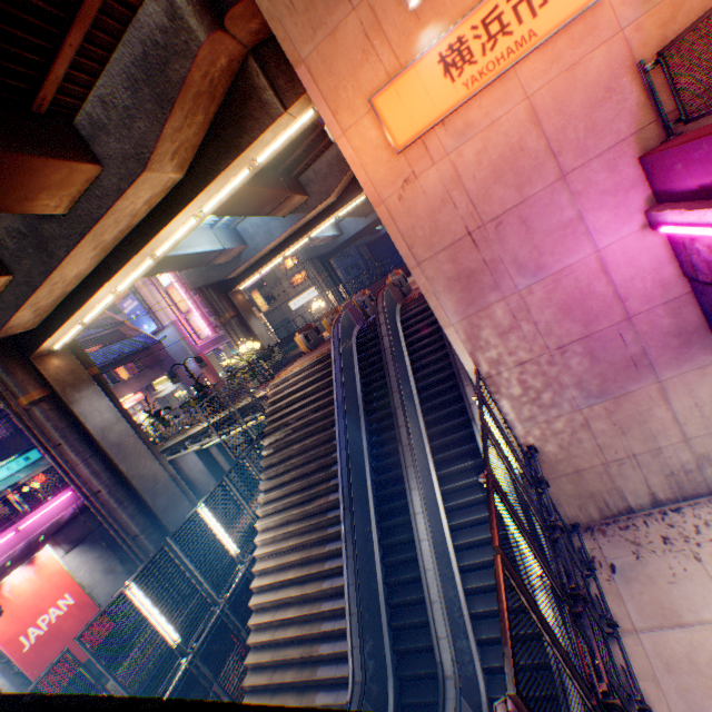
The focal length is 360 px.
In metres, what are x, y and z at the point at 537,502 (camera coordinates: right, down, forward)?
(3.51, 2.82, 6.86)

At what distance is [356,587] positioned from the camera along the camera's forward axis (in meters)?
7.98

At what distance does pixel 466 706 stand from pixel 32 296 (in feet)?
51.0

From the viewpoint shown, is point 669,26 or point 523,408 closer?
point 669,26

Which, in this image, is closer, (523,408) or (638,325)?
(638,325)

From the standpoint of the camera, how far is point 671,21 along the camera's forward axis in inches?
214

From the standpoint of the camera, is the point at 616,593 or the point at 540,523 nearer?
the point at 540,523

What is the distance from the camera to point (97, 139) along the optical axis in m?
8.99

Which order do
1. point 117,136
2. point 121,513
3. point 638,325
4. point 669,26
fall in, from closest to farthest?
point 669,26
point 638,325
point 117,136
point 121,513

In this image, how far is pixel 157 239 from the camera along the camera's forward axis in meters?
11.4

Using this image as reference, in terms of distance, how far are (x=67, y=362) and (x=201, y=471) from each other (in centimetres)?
909

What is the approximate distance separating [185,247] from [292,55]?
14.1m

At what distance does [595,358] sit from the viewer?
24.2ft

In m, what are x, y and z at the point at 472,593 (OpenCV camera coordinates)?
(2.52, 5.16, 7.73)

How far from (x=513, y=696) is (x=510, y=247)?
22.1 feet

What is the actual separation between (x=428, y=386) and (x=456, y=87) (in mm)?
7484

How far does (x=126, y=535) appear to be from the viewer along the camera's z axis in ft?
50.4

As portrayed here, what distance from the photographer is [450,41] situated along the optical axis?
6145mm

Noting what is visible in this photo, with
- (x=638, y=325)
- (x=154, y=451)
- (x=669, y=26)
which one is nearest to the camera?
(x=669, y=26)

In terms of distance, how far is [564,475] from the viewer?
8461 millimetres

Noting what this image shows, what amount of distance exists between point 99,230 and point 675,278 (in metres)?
13.9

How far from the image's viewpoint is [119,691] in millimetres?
13086

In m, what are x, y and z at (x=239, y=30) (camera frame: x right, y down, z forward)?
(-2.57, -7.21, 7.88)
